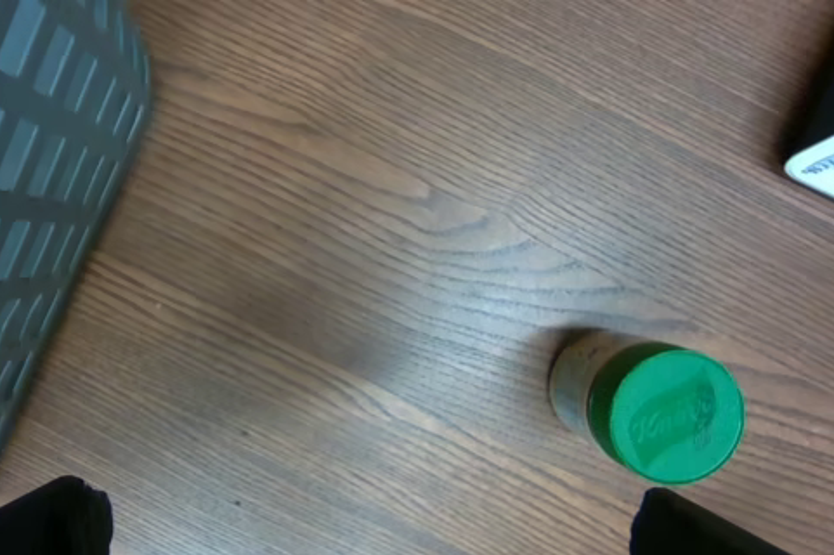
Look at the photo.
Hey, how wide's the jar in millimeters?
60
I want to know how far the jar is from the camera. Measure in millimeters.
262
